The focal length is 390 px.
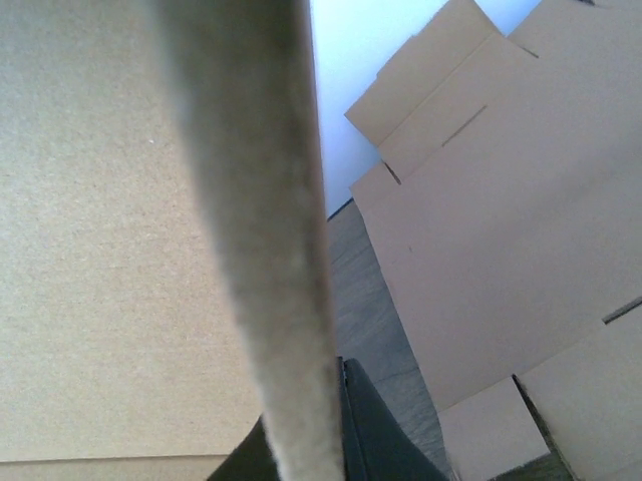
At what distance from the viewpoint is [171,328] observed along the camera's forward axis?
0.115 m

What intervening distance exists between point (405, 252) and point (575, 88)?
201 mm

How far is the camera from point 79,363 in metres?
0.124

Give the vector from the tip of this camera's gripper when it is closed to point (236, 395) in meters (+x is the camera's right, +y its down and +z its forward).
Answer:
(-0.029, 0.018, 0.036)

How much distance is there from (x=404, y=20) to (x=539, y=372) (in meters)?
0.380

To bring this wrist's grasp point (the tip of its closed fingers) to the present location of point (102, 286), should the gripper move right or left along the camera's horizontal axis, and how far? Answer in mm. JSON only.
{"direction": "left", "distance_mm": 60}

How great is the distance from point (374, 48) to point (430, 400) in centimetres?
37.5

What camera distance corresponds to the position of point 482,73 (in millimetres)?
421

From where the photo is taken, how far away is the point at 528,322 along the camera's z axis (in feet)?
0.858

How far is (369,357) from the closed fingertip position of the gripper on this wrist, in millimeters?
281

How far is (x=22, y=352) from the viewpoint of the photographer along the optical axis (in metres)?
0.122

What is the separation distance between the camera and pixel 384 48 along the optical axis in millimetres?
448

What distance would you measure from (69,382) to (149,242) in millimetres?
71

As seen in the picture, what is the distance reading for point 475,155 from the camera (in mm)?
383

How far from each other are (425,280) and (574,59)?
0.788 ft

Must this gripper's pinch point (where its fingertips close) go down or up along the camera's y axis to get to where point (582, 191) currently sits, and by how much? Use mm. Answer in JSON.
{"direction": "up", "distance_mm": 70}

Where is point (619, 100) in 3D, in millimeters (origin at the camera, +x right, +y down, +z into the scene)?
(228, -106, 294)

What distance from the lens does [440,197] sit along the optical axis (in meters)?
0.389

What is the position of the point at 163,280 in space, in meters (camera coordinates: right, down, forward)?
(-0.041, 0.011, 0.103)

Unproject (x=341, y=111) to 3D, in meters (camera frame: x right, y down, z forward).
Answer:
(0.028, -0.162, 0.492)

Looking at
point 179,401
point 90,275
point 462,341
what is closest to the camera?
point 90,275

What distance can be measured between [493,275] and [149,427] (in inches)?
10.05

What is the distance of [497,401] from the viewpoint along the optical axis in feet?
0.803

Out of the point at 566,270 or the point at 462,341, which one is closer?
the point at 566,270

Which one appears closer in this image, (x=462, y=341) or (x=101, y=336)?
(x=101, y=336)

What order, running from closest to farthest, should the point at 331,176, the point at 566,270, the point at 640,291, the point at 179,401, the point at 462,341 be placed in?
the point at 179,401, the point at 640,291, the point at 566,270, the point at 462,341, the point at 331,176

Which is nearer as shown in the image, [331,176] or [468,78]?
[468,78]
